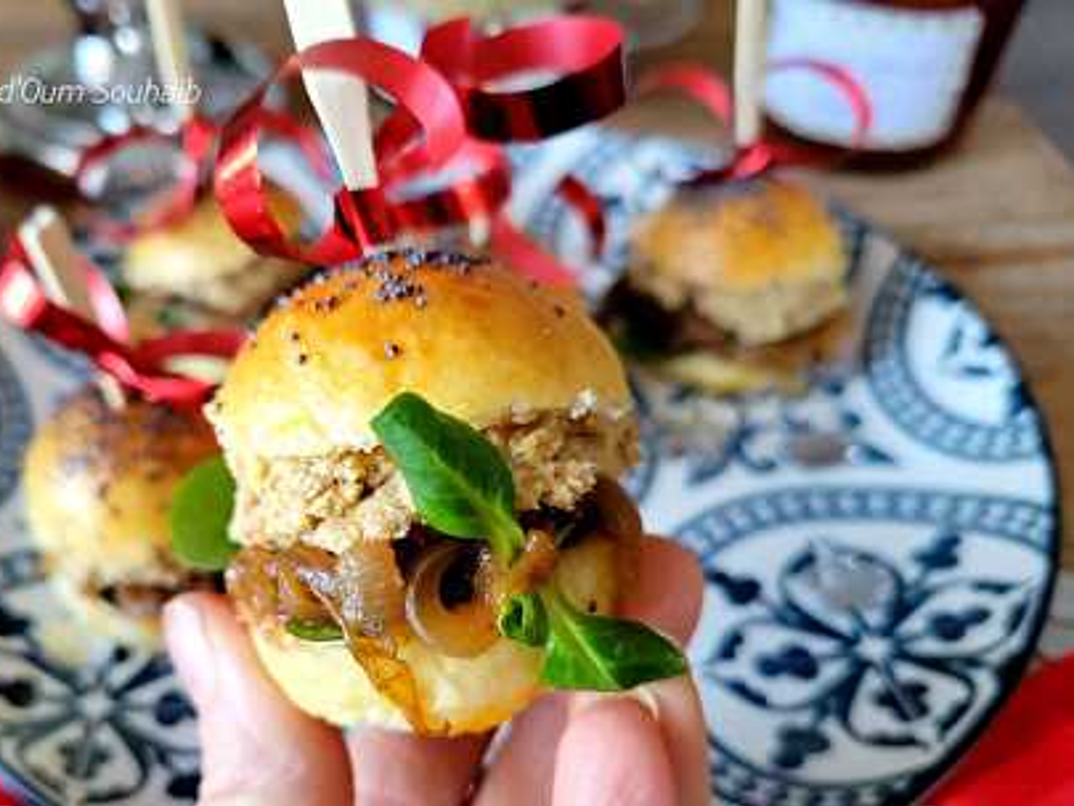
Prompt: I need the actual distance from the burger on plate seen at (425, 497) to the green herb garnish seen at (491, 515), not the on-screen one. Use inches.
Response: 0.4 inches

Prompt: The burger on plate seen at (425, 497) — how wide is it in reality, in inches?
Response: 2.6 inches

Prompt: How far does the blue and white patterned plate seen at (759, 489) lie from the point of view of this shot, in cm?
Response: 41.1 centimetres

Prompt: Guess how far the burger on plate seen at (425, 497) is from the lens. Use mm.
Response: 273 millimetres

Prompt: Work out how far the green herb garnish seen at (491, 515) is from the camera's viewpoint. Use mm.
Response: 278 millimetres

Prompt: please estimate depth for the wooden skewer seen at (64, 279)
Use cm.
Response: 36.2 centimetres

